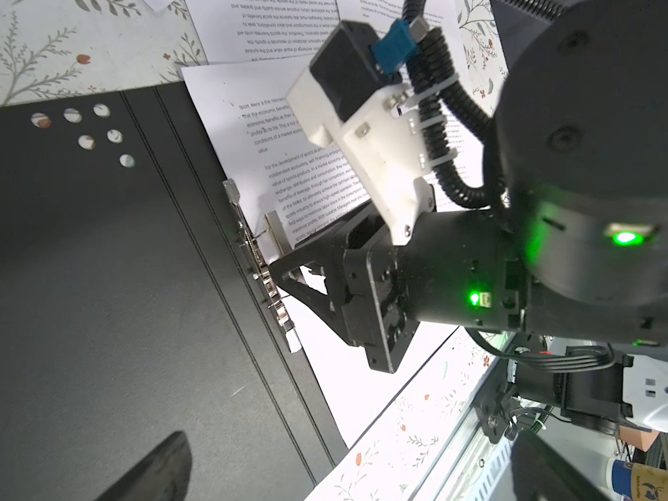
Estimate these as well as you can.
**Need to know the nearer one: the surface at (x=122, y=57) or the surface at (x=271, y=66). Answer in a sentence.**
Between the surface at (x=122, y=57) and the surface at (x=271, y=66), the one more in the foreground is the surface at (x=122, y=57).

**Tell me the distance between the surface at (x=271, y=66) and the surface at (x=284, y=425). In cm, please. No need to be exact. Reply in plain English.**
Straight-line distance, the surface at (x=271, y=66) to the surface at (x=284, y=425): 27 cm.

**Is the surface at (x=284, y=425) at a shallower depth than the surface at (x=549, y=477)? Write 1 for yes and 0 for no.**
0

**How far is the surface at (x=438, y=120) from me, looking through this camera, in cm? No need to be exact. Answer in a sentence.**
In camera coordinates, the surface at (x=438, y=120) has a depth of 15 cm.

**I'm checking: the surface at (x=258, y=451) further than 14 cm from the camera? Write 1 for yes and 0 for no.**
1

